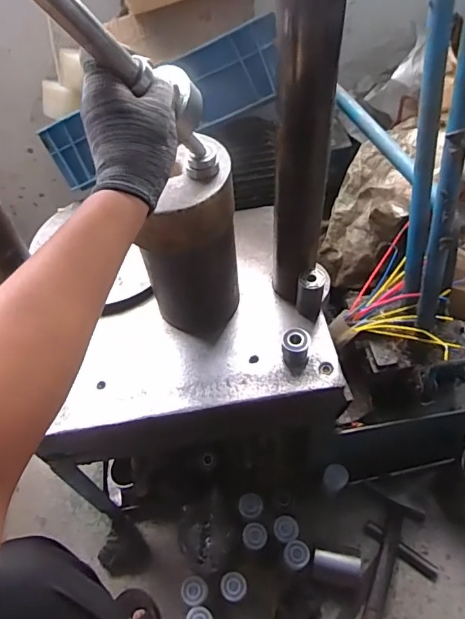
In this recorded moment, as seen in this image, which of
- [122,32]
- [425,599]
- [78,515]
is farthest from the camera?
[78,515]

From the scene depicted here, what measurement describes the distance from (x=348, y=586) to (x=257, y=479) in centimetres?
24.8

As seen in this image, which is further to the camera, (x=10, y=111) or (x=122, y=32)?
(x=10, y=111)

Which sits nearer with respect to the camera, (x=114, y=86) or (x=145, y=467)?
(x=114, y=86)

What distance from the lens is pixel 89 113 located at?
406 millimetres

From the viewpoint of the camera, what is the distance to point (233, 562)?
910mm

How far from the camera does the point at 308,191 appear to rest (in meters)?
0.580

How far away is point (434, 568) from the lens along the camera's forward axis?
0.903m

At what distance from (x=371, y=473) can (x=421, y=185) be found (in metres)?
0.618

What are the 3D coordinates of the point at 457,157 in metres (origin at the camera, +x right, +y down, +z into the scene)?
(0.253, -0.170, 0.535)

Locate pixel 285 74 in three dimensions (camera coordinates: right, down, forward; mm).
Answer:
(53, -237, 475)

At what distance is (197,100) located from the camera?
1.492 ft

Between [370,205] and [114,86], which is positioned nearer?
[114,86]

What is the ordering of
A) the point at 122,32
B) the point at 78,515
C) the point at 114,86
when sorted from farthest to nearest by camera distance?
the point at 78,515, the point at 122,32, the point at 114,86

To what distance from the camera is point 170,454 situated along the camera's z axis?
0.964 meters

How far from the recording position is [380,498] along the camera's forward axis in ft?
3.158

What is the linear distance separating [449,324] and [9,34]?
102.7 cm

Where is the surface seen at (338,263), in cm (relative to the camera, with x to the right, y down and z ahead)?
(19.5, -8.5, 87.0)

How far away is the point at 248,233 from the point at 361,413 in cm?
36.8

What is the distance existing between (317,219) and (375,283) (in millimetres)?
232

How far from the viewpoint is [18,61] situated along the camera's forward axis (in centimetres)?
99.1

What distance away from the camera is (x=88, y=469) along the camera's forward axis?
1038 mm

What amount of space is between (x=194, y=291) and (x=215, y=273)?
0.131 feet
